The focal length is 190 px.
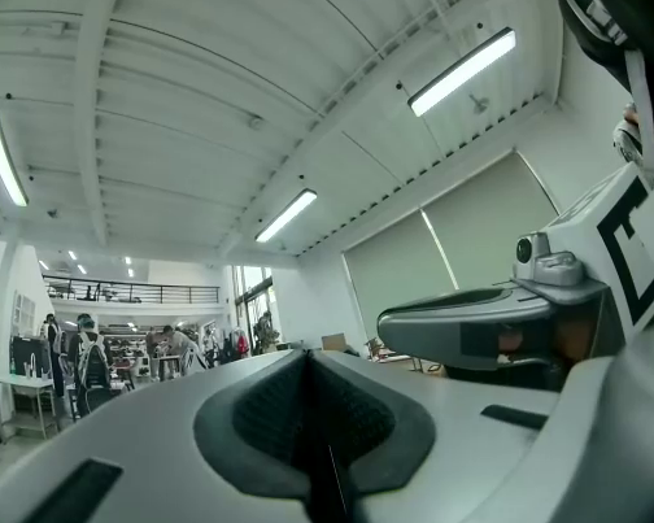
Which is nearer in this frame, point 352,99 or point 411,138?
point 352,99

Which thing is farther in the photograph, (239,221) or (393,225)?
(393,225)

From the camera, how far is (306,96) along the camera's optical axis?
1465 millimetres

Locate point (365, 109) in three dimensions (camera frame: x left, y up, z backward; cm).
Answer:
(-43.1, 158.0, -173.1)

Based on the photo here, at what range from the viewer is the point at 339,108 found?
162.0 centimetres

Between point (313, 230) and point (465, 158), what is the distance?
3.043 meters

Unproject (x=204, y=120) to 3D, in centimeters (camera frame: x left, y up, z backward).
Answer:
(108.1, 128.3, -132.2)

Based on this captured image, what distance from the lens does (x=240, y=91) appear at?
1221mm

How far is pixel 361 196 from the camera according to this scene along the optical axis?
3.282 meters

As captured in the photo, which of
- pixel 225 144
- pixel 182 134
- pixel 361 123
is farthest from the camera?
pixel 361 123

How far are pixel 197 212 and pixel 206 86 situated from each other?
1763 mm

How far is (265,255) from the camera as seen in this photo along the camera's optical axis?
4350 millimetres

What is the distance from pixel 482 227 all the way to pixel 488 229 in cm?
11.1

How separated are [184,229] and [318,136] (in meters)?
2.438

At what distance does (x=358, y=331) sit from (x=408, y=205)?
8.787 feet

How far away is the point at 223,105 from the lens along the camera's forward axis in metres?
1.278

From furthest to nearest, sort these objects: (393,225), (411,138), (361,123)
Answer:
(393,225), (411,138), (361,123)

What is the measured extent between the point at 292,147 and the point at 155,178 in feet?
5.343

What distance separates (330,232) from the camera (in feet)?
13.920

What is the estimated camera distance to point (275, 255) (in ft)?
14.910

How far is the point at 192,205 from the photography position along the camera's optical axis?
2.242m

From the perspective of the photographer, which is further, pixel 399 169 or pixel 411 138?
pixel 399 169

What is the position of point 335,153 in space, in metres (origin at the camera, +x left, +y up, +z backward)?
(-0.122, 1.329, -2.234)
